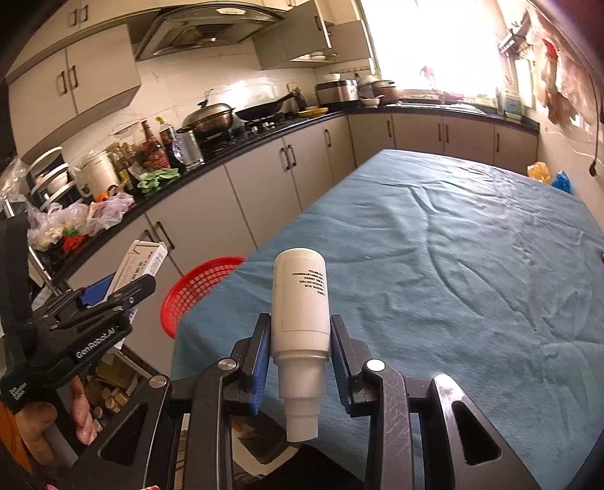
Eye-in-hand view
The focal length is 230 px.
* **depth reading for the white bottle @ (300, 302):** 10.5 centimeters.
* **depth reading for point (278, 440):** 34.0 centimeters.
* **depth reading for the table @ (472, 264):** 22.8 centimeters.
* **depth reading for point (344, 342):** 9.1 centimeters.
